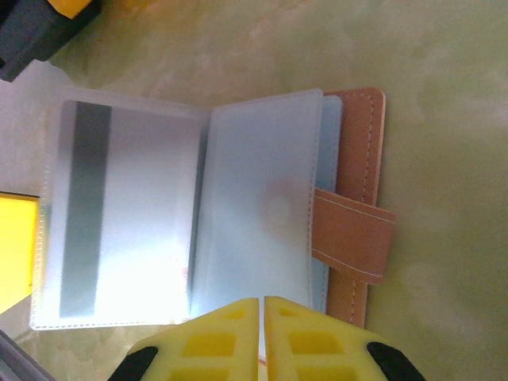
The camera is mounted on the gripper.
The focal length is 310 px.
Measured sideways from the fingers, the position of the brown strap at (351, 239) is 1.0 inches to the right.
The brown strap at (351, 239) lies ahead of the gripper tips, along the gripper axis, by 0.3 inches.
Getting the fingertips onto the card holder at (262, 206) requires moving 0.0 inches to the right, 0.8 inches up and 1.1 inches forward.
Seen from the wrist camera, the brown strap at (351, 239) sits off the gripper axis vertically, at 0.8 inches up.
